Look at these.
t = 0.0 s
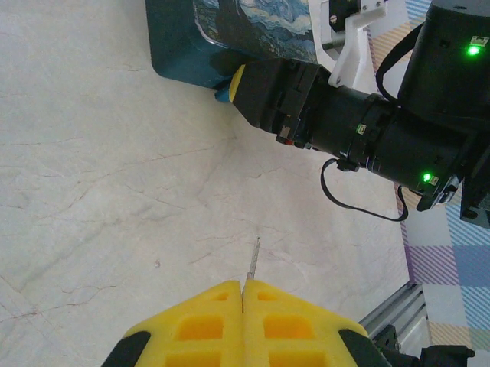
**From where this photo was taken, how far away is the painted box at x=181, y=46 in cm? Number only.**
23.7

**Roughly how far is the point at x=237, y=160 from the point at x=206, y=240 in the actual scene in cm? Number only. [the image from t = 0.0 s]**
9.6

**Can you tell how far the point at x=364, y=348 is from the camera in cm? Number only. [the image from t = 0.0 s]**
5.7

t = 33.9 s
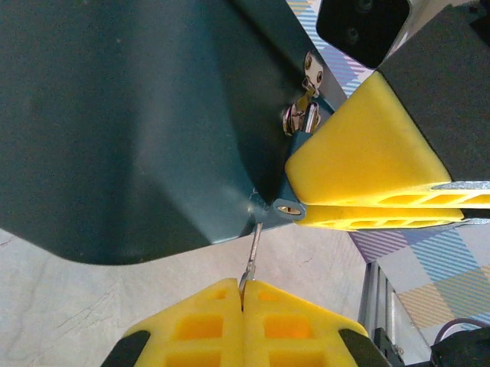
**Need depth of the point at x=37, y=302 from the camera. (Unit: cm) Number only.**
14.1

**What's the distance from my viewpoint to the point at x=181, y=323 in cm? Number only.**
6.9

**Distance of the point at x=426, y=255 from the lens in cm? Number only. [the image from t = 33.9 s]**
60.6

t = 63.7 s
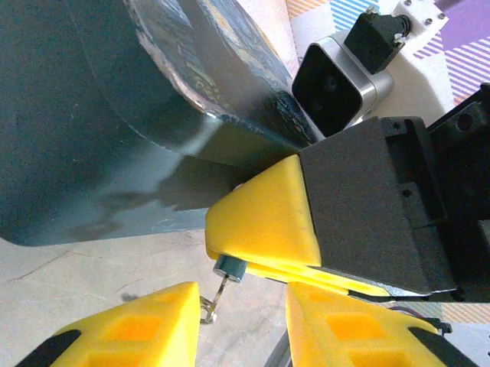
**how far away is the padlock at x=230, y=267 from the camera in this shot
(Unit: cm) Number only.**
10.2

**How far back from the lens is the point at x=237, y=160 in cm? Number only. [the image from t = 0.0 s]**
33.4

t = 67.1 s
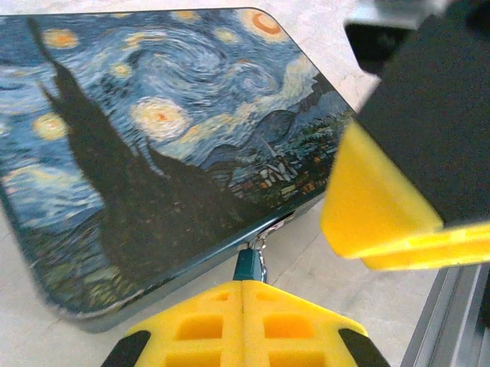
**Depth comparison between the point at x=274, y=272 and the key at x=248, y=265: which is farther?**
point at x=274, y=272

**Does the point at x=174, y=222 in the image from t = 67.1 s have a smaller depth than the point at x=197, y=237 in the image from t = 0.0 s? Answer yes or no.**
Yes

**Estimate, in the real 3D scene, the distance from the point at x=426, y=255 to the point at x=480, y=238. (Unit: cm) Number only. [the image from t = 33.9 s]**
9.7

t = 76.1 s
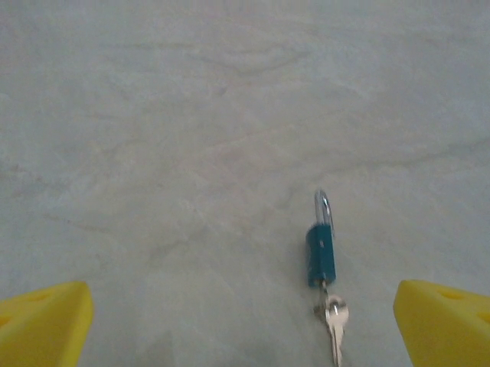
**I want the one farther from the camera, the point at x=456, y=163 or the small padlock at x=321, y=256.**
point at x=456, y=163

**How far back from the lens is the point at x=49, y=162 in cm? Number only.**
19.1

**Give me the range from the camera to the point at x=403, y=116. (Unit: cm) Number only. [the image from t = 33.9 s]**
7.5

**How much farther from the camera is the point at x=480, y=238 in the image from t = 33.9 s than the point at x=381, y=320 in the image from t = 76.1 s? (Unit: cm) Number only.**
42.0

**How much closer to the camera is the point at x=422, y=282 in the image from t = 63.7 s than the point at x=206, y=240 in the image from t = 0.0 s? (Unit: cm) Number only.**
20.5

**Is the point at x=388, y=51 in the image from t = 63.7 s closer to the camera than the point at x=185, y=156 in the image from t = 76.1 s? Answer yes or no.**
Yes

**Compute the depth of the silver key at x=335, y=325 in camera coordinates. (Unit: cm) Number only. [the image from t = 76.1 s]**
13.9

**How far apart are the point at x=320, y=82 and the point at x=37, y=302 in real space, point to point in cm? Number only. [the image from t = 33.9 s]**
16.1

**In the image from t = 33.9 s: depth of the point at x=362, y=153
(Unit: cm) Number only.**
8.0

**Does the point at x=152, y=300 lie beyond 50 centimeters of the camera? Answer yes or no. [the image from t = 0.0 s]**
No

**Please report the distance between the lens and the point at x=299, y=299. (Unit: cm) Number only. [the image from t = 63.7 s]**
7.7

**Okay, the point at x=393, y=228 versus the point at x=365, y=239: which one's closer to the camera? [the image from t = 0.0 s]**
point at x=365, y=239

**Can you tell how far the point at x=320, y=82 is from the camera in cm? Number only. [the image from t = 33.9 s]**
11.2

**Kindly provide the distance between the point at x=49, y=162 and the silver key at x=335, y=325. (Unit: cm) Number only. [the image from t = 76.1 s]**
19.1

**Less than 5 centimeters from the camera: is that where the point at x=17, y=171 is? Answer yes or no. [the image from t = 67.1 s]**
No

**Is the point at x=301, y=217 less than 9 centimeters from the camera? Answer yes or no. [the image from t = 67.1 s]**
No

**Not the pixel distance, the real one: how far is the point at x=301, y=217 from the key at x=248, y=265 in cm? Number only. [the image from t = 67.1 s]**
12.1

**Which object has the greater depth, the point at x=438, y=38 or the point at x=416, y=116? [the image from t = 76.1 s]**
point at x=438, y=38

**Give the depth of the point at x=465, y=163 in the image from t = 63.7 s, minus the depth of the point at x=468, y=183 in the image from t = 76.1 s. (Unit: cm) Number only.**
-8.2

